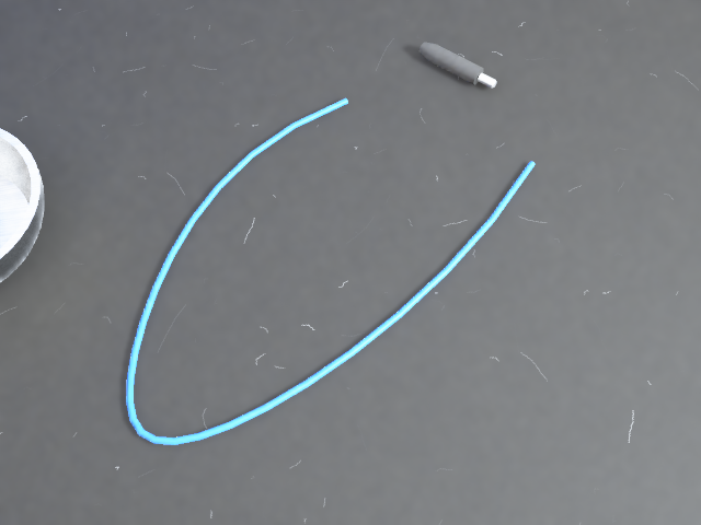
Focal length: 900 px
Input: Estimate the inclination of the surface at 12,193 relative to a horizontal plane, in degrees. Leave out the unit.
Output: 1
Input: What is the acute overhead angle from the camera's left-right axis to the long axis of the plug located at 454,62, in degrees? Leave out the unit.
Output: 36
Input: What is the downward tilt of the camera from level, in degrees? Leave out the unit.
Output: 59
